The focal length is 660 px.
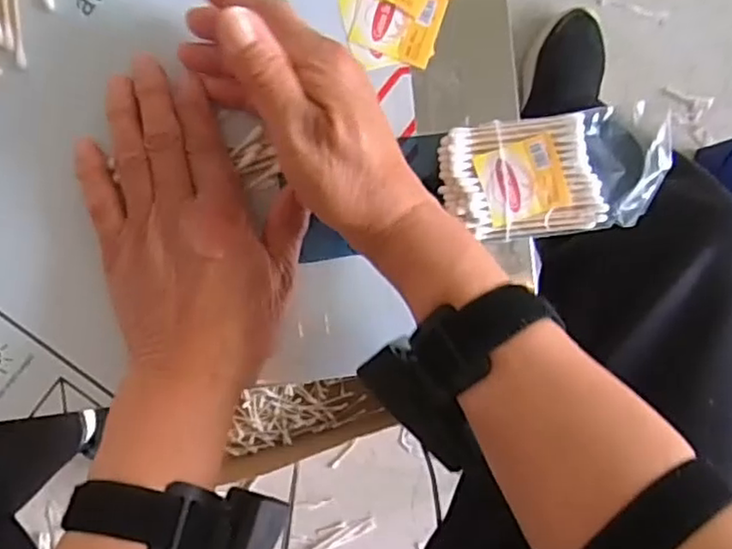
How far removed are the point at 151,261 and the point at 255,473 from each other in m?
0.529

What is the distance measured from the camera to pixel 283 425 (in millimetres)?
797

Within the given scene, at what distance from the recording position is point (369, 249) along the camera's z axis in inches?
11.53

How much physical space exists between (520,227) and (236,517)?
209mm

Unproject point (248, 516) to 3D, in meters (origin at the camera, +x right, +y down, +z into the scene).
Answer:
(-0.057, 0.118, 0.316)

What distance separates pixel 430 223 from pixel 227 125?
133mm

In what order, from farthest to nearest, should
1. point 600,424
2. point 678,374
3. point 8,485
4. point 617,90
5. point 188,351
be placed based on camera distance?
1. point 617,90
2. point 8,485
3. point 678,374
4. point 188,351
5. point 600,424

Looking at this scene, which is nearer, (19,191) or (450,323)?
(450,323)

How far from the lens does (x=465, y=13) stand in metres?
0.366

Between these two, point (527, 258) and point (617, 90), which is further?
point (617, 90)

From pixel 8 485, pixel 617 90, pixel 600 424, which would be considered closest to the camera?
pixel 600 424

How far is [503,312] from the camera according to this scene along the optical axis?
271 mm

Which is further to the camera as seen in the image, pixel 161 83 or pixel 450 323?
pixel 161 83

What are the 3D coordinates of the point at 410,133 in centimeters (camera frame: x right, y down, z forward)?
(2.4, -7.6, 36.4)

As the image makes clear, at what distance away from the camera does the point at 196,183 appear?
33.2cm

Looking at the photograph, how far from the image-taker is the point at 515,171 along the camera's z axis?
1.152ft

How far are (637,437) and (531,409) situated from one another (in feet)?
0.131

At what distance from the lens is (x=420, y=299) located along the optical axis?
0.285 metres

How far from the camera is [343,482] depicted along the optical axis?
0.809m

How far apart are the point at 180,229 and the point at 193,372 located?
0.227 feet

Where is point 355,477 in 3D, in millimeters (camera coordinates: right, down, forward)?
(-13, 253, 809)

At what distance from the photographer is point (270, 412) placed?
79.7 centimetres

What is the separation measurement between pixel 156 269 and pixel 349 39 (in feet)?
0.520
